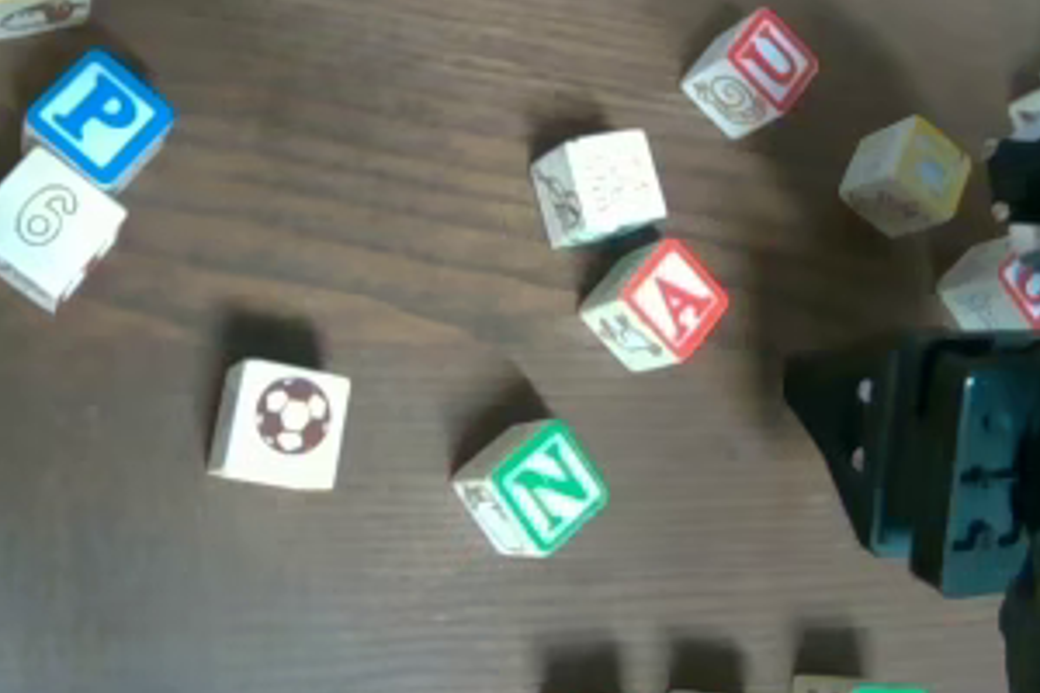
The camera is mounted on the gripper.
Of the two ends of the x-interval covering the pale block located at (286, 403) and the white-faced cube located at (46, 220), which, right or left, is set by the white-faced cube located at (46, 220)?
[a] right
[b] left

[b] left

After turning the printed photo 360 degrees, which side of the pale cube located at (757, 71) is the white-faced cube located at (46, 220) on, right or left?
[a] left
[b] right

[a] left

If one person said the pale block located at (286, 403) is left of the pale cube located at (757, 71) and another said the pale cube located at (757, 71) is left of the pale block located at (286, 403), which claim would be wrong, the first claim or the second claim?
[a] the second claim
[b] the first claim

[a] the second claim

